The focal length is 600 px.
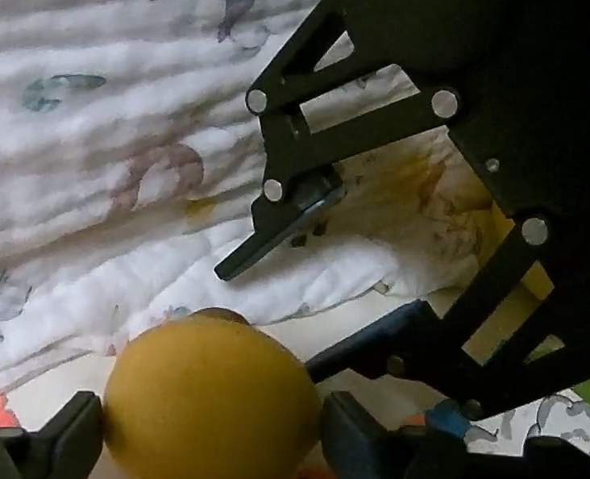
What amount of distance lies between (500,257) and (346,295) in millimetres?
124

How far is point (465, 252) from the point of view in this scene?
0.31 meters

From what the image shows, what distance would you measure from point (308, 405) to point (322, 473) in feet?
0.13

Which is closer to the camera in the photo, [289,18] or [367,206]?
[289,18]

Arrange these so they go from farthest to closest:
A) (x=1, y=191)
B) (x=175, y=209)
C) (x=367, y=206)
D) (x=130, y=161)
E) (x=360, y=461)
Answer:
(x=367, y=206), (x=175, y=209), (x=130, y=161), (x=1, y=191), (x=360, y=461)

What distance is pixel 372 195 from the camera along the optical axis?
29.9 cm

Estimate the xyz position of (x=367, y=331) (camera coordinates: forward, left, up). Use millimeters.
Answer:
(186, -23, -29)

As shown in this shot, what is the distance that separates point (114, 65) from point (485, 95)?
0.336ft

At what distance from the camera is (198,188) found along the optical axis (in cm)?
21.2

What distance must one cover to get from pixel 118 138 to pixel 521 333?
13.0cm

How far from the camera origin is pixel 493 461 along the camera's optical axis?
0.10 meters

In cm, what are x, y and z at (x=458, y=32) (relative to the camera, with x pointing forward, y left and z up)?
(13.7, -4.1, 5.0)

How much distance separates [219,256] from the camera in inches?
9.45

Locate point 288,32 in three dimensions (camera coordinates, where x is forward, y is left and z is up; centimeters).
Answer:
(19.8, 0.1, 7.1)

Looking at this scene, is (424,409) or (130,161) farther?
(424,409)

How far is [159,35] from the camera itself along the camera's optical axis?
0.17m

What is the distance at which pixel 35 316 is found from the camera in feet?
0.61

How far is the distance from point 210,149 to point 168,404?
0.313 feet

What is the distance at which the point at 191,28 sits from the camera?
0.569 ft

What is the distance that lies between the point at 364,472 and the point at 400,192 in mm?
210

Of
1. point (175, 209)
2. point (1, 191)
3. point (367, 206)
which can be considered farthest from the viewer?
point (367, 206)

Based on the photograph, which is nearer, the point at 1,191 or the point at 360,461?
the point at 360,461

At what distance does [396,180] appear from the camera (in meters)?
0.31
